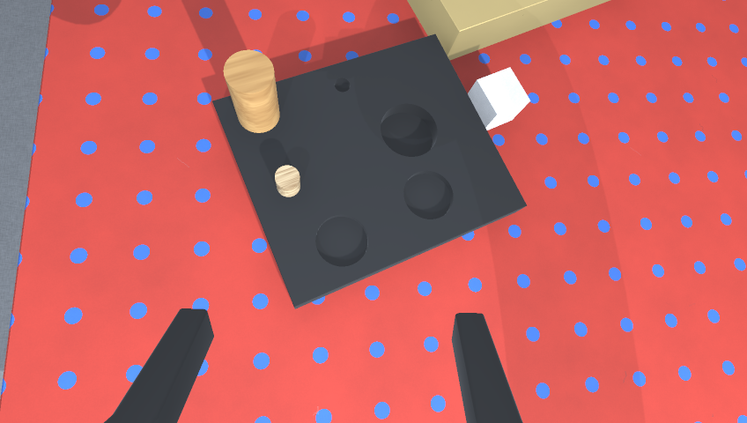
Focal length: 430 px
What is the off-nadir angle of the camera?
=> 18°
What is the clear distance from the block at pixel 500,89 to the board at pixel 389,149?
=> 5 mm
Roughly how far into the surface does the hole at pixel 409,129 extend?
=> 13 mm
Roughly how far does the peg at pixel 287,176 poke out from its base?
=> 17 mm
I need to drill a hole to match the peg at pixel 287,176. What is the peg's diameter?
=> 15 mm
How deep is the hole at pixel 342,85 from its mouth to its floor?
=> 5 mm
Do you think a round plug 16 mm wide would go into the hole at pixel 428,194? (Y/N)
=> Y
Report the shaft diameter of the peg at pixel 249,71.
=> 28 mm
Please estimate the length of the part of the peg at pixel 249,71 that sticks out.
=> 50 mm
